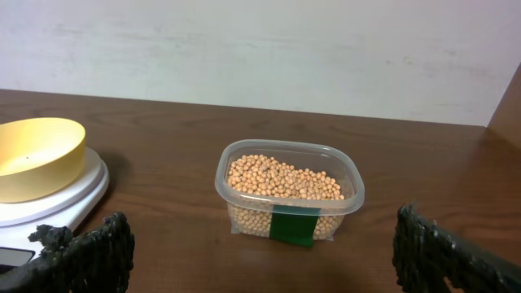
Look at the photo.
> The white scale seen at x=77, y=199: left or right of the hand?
left
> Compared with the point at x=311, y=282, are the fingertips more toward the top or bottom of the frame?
top
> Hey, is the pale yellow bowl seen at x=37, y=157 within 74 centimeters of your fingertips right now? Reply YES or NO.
YES
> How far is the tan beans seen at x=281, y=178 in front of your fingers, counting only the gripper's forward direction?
about 18.4 centimeters
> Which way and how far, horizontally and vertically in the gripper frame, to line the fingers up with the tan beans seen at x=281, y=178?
2.5 centimeters right / 8.7 centimeters down
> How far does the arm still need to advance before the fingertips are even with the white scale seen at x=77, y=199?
about 16.7 centimeters
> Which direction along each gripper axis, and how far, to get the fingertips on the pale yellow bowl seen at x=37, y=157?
27.6 centimeters left / 7.8 centimeters down / 21.5 centimeters forward
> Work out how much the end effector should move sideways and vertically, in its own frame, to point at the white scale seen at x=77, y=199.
20.3 centimeters left / 10.6 centimeters down
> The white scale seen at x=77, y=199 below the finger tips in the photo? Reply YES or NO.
NO
